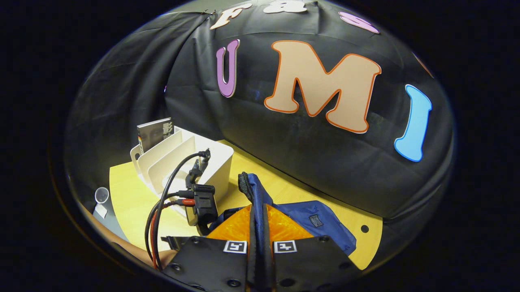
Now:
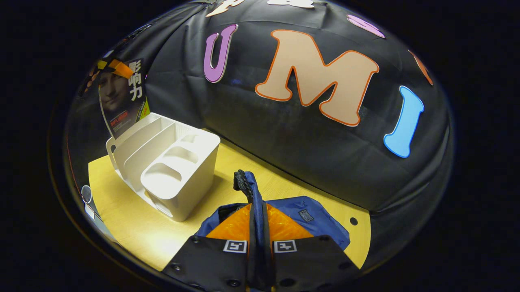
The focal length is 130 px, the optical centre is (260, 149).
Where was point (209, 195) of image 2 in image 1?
[224, 200]
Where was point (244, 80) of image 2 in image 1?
[255, 94]
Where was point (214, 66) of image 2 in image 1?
[226, 81]
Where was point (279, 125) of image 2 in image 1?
[290, 135]
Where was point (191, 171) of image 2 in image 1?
[207, 178]
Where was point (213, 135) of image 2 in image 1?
[227, 147]
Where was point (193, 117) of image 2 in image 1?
[212, 129]
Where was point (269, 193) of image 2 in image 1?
[282, 199]
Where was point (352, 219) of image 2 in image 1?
[363, 226]
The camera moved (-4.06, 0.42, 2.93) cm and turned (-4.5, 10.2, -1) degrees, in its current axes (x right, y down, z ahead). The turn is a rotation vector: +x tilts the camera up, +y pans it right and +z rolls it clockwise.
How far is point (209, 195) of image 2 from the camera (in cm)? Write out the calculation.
Match in image 1: (224, 200)
Lens distortion: too large to triangulate
Estimated depth: about 39.2 cm
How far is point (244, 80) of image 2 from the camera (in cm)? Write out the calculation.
Match in image 1: (255, 94)
Lens distortion: too large to triangulate
Estimated depth: about 41.5 cm
